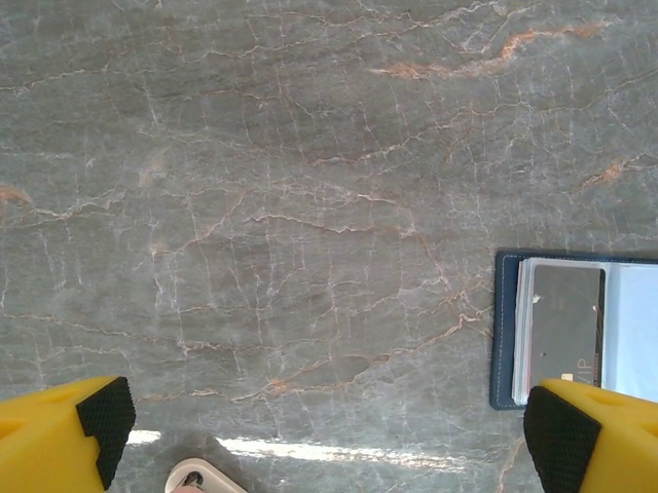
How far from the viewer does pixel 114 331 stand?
22.2 cm

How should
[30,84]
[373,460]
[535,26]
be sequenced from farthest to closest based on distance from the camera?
[535,26]
[373,460]
[30,84]

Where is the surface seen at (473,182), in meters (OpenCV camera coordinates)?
(0.097, -0.042, 0.263)

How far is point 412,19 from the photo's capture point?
0.256 metres

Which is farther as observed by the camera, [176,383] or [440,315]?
[440,315]

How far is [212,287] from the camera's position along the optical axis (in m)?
0.232

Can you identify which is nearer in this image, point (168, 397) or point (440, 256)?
point (168, 397)

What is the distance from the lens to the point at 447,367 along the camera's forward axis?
0.259 meters

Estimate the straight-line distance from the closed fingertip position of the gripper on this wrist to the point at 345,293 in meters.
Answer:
0.154

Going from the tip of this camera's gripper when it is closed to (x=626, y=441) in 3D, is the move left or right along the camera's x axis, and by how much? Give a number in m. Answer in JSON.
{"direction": "right", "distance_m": 0.048}

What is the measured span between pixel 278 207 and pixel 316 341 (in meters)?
0.083

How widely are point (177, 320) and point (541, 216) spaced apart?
242 mm

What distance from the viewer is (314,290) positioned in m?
0.243

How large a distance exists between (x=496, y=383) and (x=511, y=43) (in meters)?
0.225

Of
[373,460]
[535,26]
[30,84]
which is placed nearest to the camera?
[30,84]

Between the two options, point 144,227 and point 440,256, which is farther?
point 440,256

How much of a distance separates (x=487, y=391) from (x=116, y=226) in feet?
0.819

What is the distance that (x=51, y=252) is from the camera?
0.711ft

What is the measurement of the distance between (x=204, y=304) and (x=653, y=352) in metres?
0.298

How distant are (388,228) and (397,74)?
97 mm

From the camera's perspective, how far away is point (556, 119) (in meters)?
0.274

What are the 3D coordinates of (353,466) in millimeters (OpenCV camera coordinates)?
(18, 135, 247)

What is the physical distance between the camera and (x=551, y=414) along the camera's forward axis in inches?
3.33

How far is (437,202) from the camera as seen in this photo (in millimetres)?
258

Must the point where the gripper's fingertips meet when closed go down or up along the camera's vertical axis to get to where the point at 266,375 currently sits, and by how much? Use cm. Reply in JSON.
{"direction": "down", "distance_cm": 4.1}

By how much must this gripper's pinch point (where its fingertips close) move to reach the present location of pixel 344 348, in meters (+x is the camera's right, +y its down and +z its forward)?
(0.012, 0.027, 0.153)

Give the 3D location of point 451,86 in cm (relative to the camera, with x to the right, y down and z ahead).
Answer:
(8.3, -10.4, 26.0)
